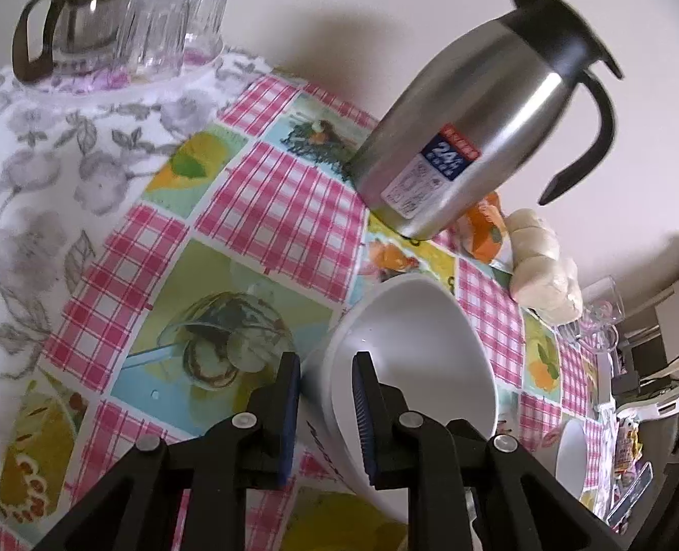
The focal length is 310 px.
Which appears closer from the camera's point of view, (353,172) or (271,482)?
(271,482)

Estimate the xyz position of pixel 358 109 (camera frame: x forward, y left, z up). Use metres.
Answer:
(0.381, -0.029, 0.224)

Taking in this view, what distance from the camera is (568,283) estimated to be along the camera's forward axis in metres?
0.344

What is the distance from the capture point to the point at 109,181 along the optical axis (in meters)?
0.177

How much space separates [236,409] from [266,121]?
0.263m

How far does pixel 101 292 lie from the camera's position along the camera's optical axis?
14.8 cm

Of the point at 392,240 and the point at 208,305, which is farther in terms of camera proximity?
the point at 392,240

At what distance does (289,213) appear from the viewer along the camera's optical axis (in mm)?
242

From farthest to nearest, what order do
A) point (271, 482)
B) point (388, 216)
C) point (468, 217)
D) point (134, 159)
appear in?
point (468, 217), point (388, 216), point (134, 159), point (271, 482)

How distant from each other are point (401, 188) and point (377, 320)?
0.142 meters

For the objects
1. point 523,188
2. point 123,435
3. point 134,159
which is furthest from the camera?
point 523,188

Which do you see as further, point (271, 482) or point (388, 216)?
point (388, 216)

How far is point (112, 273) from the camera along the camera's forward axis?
0.156 metres

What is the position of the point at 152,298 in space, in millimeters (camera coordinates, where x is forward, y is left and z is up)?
(164, 112, -13)

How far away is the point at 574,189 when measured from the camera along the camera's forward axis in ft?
1.343

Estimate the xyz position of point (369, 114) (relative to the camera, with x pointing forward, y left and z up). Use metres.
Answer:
(0.389, -0.044, 0.221)

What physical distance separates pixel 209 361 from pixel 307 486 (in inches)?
3.86

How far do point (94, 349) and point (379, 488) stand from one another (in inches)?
6.46

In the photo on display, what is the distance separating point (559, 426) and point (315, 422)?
0.294 metres

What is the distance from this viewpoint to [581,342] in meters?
0.461

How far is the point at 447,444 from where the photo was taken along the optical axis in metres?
0.067

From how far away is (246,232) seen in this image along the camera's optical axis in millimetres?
216

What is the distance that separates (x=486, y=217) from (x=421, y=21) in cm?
26.3
